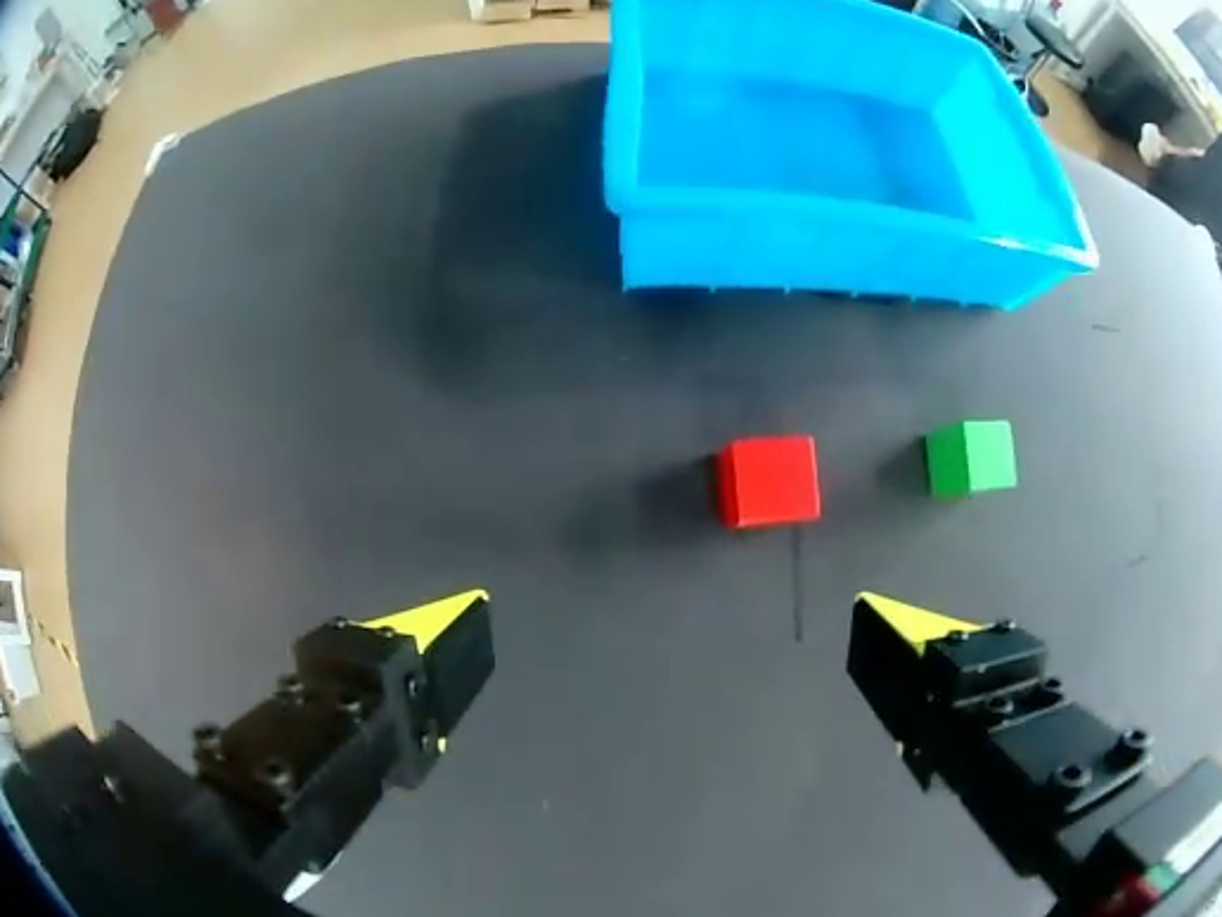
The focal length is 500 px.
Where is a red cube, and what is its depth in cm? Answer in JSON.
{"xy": [768, 484], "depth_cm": 16.9}
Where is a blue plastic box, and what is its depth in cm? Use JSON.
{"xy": [837, 271], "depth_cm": 19.6}
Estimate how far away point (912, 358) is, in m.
0.216
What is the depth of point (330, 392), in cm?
18.9
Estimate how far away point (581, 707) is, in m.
0.171
